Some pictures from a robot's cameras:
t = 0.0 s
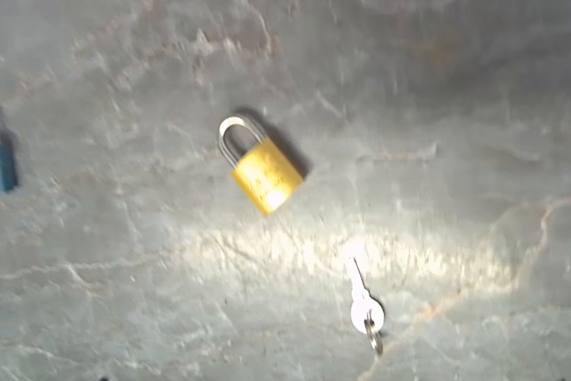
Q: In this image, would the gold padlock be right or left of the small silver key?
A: left
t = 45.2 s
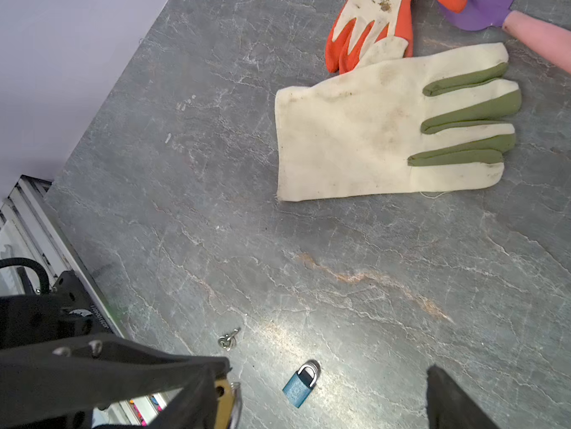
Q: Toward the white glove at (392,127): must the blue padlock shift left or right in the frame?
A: right
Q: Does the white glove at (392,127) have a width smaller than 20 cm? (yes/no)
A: yes
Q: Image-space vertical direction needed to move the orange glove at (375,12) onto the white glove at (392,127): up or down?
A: down
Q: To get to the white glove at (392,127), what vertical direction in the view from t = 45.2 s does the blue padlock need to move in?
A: up
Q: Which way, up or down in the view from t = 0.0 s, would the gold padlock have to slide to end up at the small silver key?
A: down
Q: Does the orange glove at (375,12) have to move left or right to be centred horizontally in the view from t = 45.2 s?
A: left
